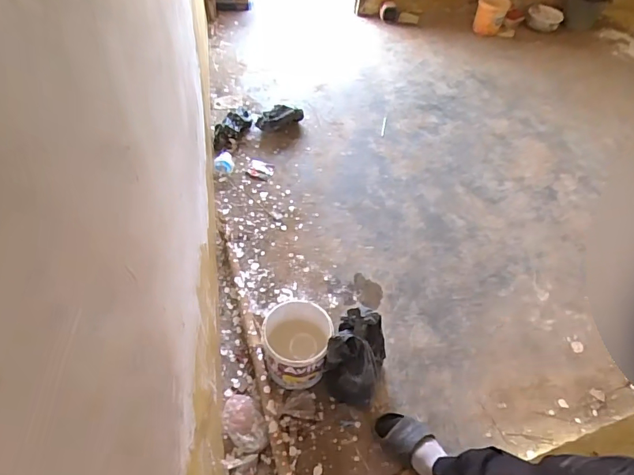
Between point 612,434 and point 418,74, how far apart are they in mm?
1791

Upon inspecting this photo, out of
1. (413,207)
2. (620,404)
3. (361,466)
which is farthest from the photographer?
(413,207)

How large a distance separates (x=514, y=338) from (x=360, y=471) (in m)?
0.617

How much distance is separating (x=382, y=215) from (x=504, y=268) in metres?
0.453

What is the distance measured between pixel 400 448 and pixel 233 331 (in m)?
0.559

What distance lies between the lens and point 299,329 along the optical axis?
1214 mm

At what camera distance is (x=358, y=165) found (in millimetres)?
1795

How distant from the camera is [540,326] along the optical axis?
1.414 m

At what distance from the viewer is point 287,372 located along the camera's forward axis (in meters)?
1.151

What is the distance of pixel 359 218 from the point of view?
1629 millimetres

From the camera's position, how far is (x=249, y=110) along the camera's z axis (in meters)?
1.874

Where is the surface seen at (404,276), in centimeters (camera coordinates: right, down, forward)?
(28.6, 12.9, 147.7)

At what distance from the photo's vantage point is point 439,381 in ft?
4.201

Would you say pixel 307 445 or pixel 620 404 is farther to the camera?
pixel 620 404

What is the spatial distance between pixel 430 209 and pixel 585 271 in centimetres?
55.6

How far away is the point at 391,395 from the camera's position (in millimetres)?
1240

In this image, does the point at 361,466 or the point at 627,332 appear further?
the point at 627,332

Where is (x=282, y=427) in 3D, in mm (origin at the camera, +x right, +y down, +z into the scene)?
(-90, 499, 1181)

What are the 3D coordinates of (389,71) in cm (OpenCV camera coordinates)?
(34.9, -80.6, 219.4)

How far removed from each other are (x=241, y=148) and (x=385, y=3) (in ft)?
4.756

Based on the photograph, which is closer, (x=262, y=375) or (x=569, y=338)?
(x=262, y=375)

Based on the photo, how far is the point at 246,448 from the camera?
1.130 meters

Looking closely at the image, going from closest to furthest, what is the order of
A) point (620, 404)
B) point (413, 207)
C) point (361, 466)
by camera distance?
point (361, 466) < point (620, 404) < point (413, 207)
